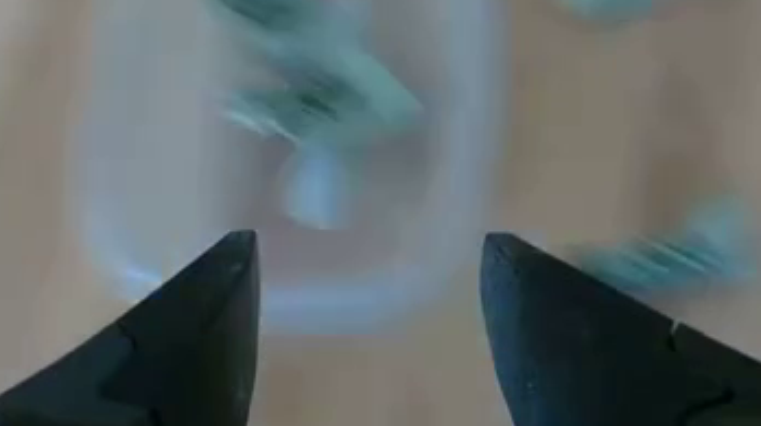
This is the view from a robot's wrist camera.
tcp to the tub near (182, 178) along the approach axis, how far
9.9 cm

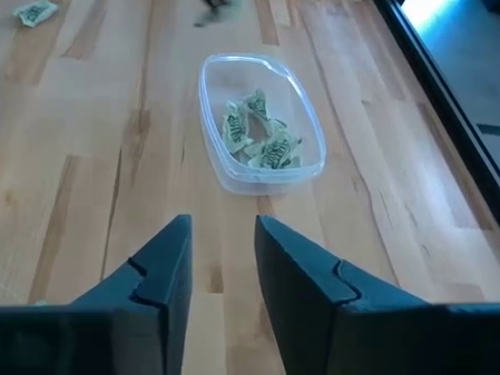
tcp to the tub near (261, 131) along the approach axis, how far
24.9 cm

